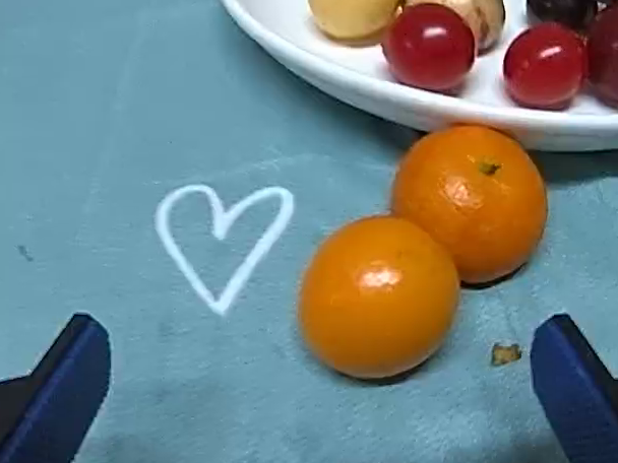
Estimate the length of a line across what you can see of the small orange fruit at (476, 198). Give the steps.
Real span ≈ 4.3 cm
Endpoints: (417, 141), (532, 252)
Span in the image = √((532 − 417)² + (252 − 141)²) = 160 px
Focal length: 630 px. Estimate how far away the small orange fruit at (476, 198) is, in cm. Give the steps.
Distance from the camera = focal length × real span / span in the image = 630 × 4.3 / 160 = 16.9 cm
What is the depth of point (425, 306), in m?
0.136
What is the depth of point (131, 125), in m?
0.227
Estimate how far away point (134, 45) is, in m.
0.266
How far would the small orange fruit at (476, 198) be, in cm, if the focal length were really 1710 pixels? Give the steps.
Distance from the camera = focal length × real span / span in the image = 1710 × 4.3 / 160 = 46.0 cm
